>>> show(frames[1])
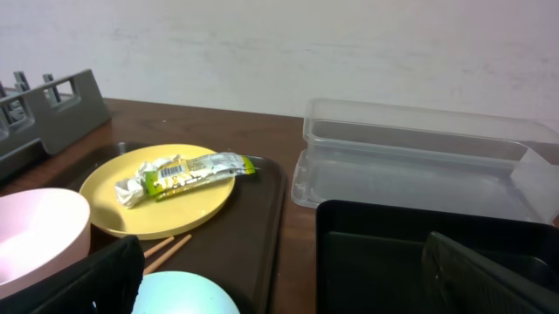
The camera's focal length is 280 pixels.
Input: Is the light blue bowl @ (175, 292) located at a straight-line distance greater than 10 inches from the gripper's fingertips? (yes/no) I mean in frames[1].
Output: no
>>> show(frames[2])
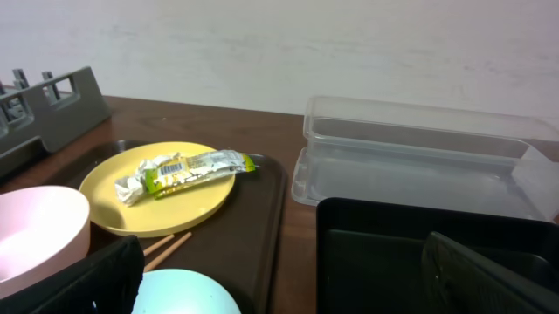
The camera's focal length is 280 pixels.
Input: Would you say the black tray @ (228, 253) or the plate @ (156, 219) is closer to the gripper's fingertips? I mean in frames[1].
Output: the black tray
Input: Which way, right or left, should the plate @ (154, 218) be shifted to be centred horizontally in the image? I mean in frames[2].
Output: right
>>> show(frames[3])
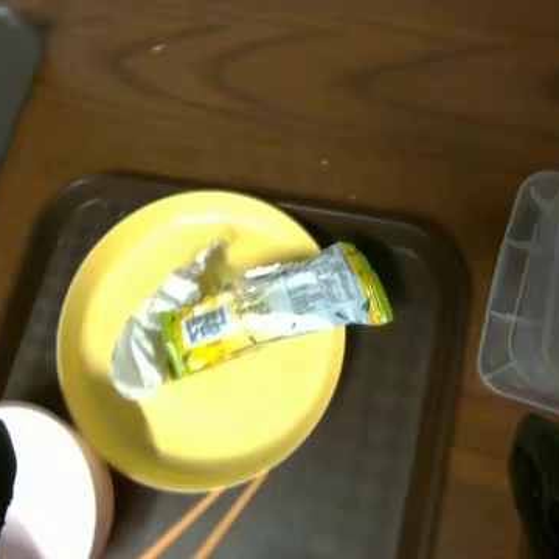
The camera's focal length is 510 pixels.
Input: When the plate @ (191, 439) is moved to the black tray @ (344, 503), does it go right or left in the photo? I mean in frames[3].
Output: right
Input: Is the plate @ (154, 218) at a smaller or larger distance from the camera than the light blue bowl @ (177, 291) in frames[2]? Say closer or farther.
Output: farther
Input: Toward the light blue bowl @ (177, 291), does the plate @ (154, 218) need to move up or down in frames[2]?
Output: down
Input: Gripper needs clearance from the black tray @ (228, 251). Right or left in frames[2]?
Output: right
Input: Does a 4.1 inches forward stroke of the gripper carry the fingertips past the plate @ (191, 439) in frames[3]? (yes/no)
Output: no
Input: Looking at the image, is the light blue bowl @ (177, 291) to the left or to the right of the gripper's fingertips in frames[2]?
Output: left
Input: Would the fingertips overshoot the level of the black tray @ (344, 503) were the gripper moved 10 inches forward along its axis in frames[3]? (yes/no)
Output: yes
